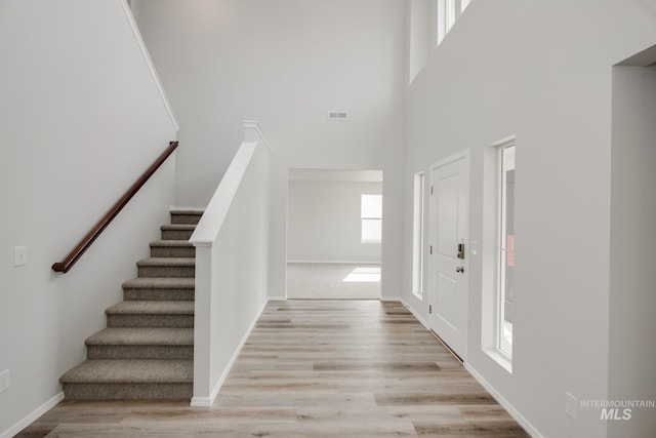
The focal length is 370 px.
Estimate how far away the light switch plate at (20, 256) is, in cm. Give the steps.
Edge pixels: (20, 245), (20, 266)
Actual size ~ 12.2 cm
Apparent size = 266 - 245 = 21 px
Depth = focal length * actual size / apparent size = 370 * 12.2 / 21 = 215.0 cm
